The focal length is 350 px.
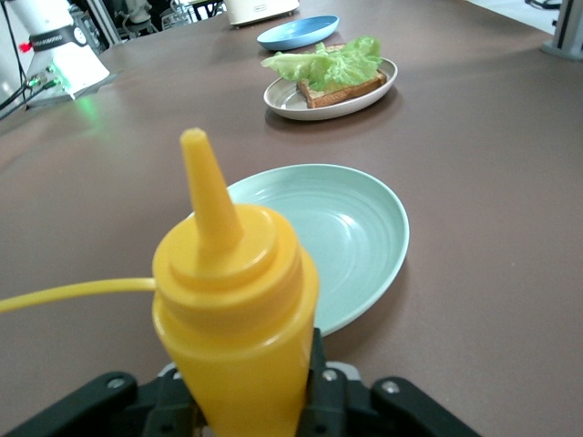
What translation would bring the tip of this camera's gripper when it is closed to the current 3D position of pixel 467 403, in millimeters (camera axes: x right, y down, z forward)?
(102, 37, 20)

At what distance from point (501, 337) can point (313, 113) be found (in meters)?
0.34

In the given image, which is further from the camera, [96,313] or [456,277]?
[96,313]

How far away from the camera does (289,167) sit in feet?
1.15

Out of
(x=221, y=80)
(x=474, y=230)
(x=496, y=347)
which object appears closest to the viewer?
(x=496, y=347)

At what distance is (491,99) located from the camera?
16.71 inches

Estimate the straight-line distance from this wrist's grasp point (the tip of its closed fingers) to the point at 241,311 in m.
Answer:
0.10

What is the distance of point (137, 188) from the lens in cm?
45.3

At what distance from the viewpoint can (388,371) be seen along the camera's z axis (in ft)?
0.67

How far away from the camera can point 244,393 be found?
0.09 m

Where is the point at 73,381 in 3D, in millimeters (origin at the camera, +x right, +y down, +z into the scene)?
(-158, 115, 250)

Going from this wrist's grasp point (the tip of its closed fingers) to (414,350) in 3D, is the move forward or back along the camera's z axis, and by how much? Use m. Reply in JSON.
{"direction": "forward", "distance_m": 0.048}

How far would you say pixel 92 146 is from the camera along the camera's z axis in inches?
24.08

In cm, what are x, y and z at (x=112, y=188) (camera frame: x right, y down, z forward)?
(-24.4, -4.3, 47.1)

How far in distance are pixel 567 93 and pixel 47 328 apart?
1.903ft

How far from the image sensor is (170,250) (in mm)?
80

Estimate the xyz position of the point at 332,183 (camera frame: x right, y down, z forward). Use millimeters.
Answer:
(36, -35, 335)

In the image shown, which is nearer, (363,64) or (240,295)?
(240,295)

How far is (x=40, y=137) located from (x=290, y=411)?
83.8 centimetres

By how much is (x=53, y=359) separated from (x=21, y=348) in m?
0.04

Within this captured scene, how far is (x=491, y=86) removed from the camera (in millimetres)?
451

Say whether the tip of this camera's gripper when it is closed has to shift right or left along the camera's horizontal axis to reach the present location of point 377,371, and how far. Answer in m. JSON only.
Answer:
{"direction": "right", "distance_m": 0.060}

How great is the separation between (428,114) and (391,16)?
0.54m

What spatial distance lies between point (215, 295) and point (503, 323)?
20.5 centimetres

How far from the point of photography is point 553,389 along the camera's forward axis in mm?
180

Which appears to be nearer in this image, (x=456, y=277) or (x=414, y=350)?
(x=414, y=350)

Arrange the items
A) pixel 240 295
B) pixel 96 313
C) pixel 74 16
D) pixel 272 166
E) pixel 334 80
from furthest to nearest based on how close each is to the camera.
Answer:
pixel 74 16 > pixel 334 80 > pixel 272 166 > pixel 96 313 > pixel 240 295
